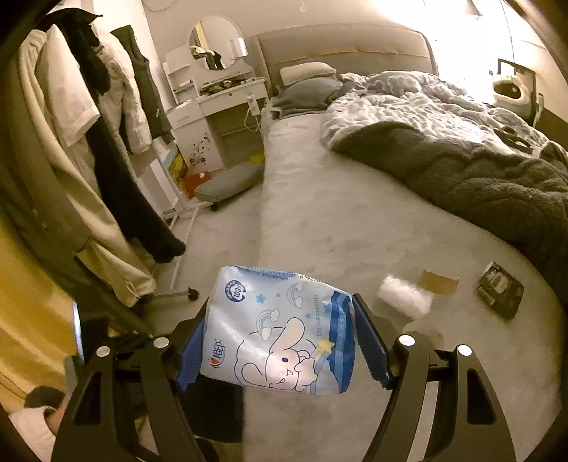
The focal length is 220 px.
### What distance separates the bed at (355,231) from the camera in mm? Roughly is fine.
~317 mm

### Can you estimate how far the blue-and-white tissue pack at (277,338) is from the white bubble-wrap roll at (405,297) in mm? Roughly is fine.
~162 mm

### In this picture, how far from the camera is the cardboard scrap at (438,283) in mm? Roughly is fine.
~182 mm

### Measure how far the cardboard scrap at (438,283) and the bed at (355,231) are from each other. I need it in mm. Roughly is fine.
~156 mm

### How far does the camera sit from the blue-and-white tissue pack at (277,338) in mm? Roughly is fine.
~90 mm

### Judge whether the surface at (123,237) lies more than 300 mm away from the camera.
yes

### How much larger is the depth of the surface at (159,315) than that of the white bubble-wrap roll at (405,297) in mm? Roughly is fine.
~632 mm

